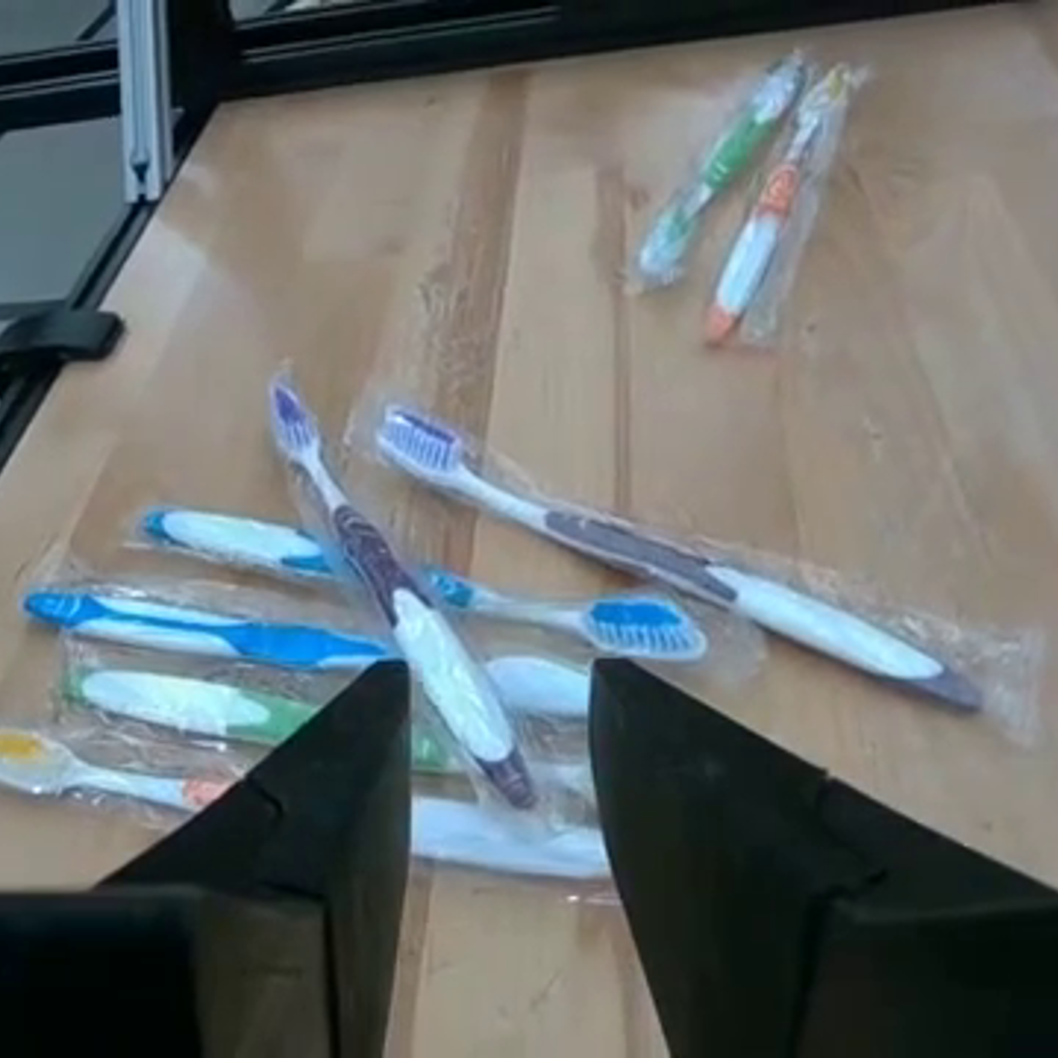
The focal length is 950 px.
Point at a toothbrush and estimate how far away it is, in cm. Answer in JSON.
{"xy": [421, 445], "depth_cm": 30.6}
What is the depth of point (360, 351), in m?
0.37
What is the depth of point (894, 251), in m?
0.35
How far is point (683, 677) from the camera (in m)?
0.24
